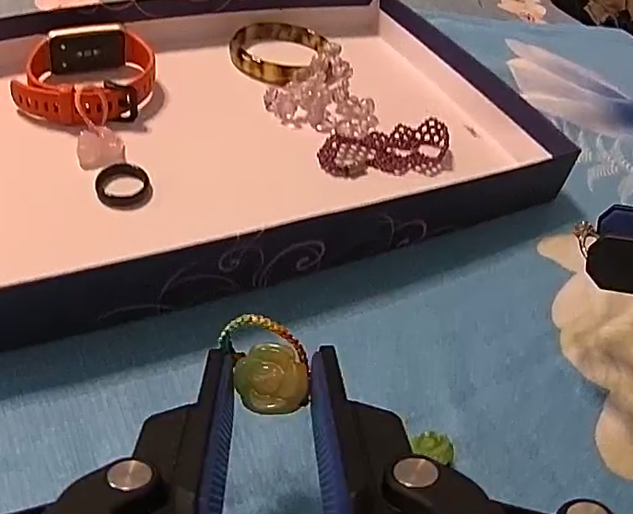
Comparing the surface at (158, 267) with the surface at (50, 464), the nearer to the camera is the surface at (50, 464).
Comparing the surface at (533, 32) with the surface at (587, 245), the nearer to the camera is the surface at (587, 245).
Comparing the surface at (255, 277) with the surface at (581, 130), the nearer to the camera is the surface at (255, 277).
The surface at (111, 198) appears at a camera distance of 8.2 in.
